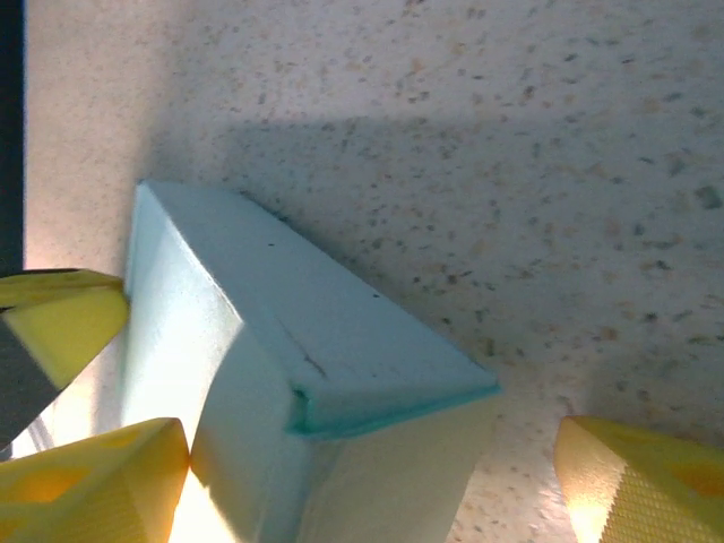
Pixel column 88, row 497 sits 0.063 metres from the camera.
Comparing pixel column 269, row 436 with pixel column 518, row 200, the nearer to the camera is pixel column 269, row 436.
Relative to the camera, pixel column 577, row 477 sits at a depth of 0.085 metres.
